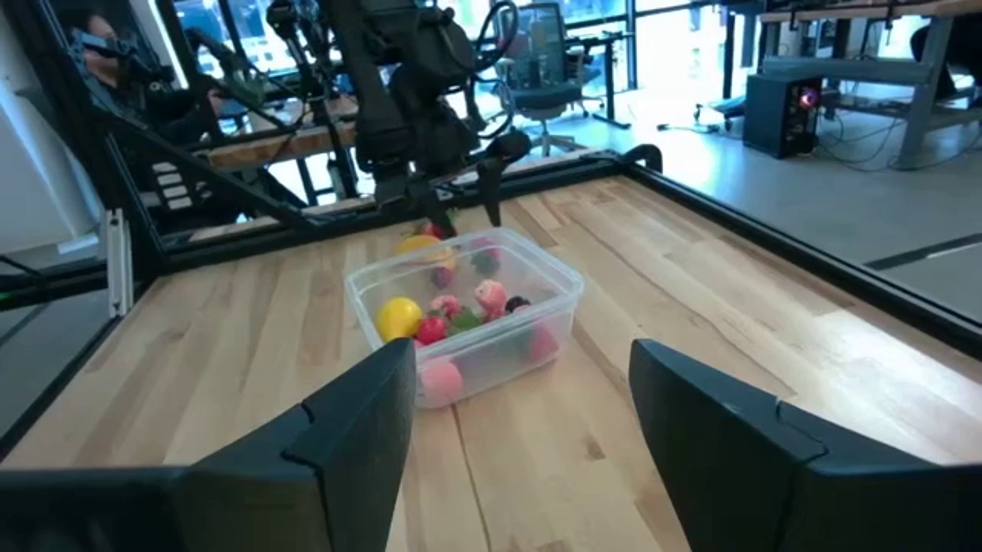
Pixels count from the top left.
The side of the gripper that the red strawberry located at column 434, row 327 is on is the left.
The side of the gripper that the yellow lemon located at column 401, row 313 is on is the left.
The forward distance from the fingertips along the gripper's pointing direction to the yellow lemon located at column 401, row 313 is 295 millimeters.
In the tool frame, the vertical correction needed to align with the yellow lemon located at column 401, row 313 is 124 millimeters down.
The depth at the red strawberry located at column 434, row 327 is 413 millimeters.
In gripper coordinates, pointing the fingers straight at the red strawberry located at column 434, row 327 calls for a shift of 56 millimeters to the left and 128 millimeters down.
